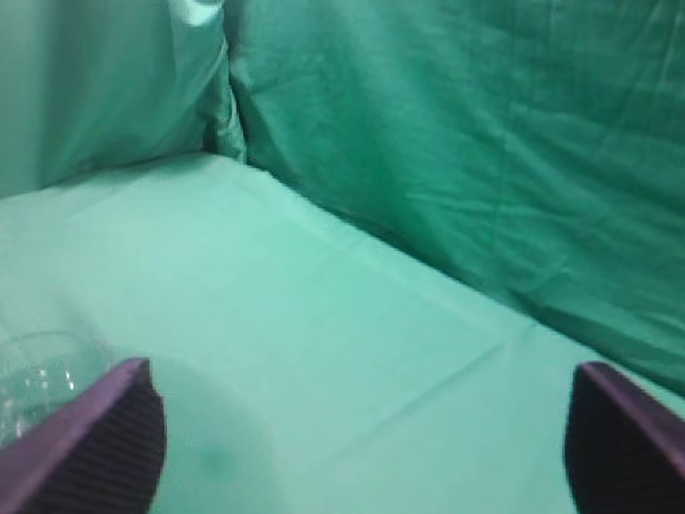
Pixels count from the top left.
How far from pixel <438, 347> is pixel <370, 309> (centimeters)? Just about 8.9 cm.
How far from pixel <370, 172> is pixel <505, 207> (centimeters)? Just about 19.7 cm.
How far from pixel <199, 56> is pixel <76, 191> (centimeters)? Just about 25.4 cm.
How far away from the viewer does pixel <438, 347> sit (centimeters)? Roughly 59.0 cm from the viewpoint.
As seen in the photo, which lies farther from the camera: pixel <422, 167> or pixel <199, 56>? Pixel <199, 56> sits farther back.
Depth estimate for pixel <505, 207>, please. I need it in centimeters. Pixel <505, 207> sits about 61.6 cm away.
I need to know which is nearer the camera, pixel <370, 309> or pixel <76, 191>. Pixel <370, 309>, it seems.
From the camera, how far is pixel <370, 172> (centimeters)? Close to 76.2 cm.
